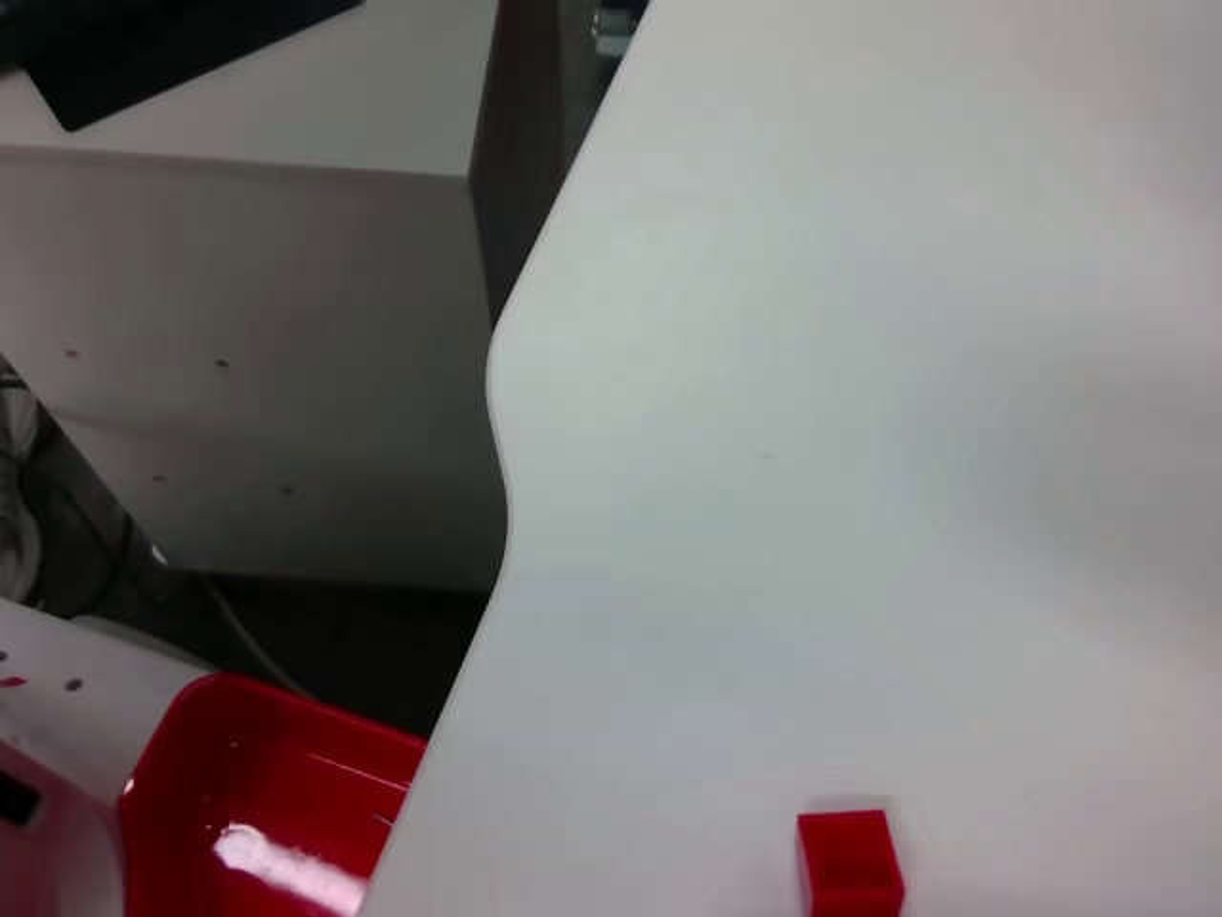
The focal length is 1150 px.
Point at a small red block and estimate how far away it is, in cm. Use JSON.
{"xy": [854, 879], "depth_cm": 19.9}
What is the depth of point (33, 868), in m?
0.55
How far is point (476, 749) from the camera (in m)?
0.22
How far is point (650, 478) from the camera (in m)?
0.25
